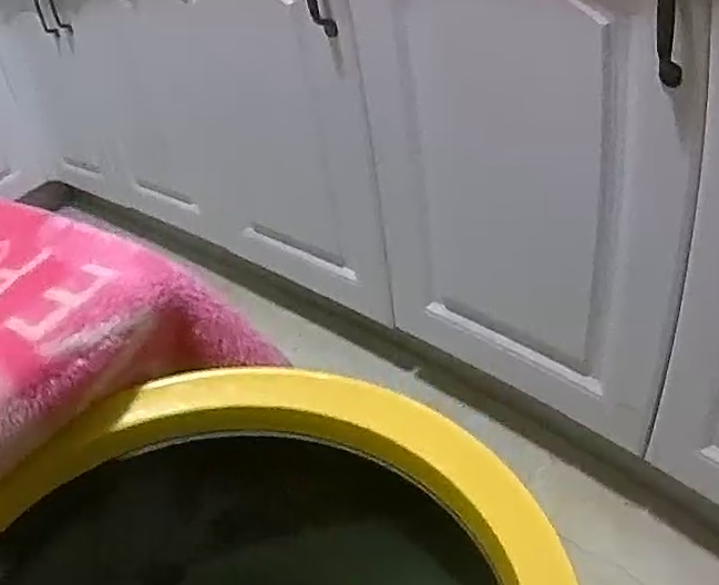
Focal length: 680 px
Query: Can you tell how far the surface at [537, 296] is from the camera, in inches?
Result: 29.3 in
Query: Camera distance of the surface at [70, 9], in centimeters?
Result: 114.2 cm
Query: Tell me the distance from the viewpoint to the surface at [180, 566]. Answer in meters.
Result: 0.327 m
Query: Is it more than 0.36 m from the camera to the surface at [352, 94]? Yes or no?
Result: yes
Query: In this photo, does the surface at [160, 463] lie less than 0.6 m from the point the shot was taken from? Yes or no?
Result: yes
